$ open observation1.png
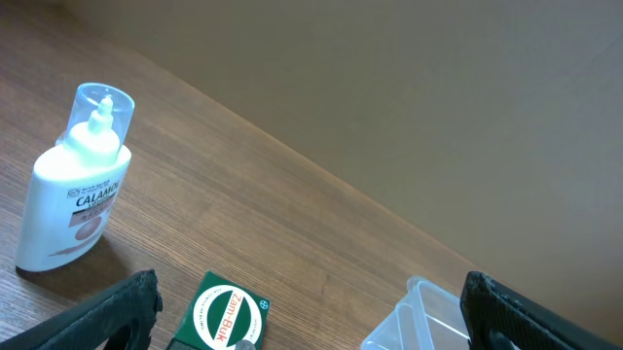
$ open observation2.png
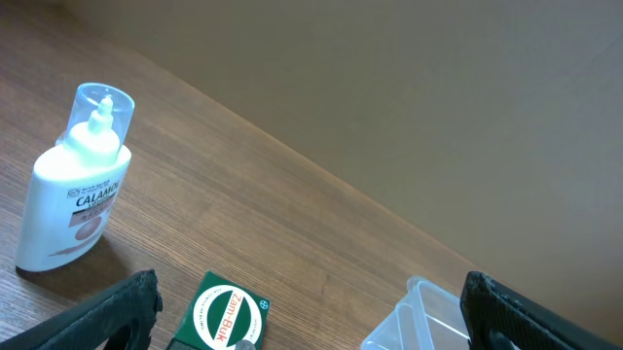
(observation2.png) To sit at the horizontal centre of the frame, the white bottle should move right.
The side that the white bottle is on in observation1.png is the left.
